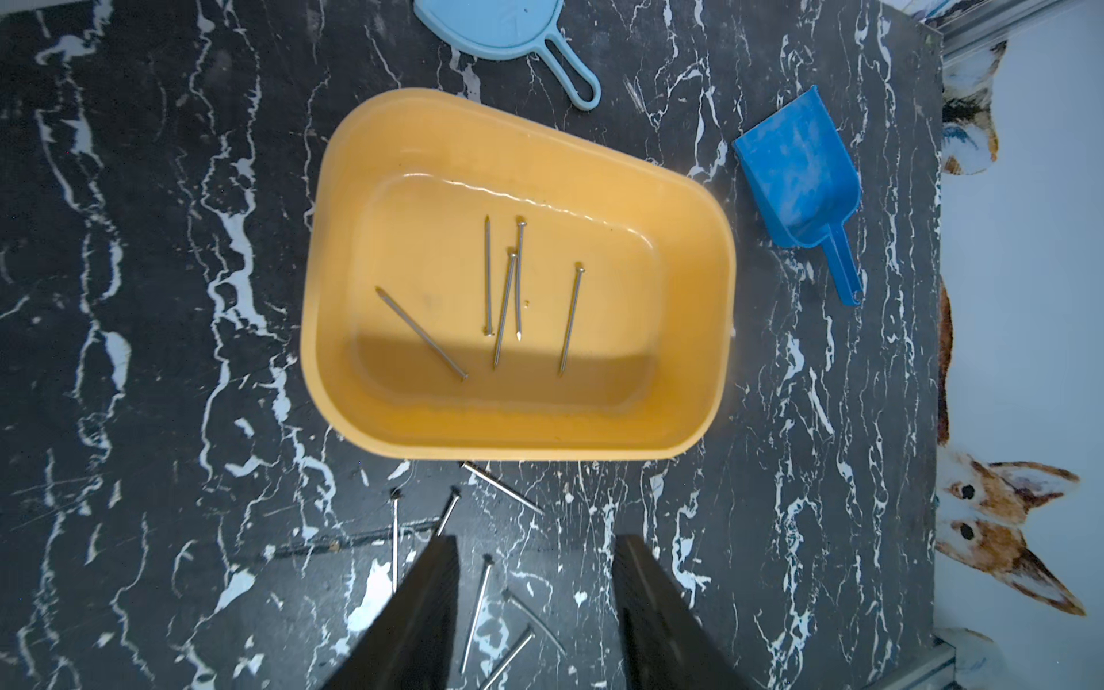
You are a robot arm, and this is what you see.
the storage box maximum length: 24 centimetres
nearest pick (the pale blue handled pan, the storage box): the storage box
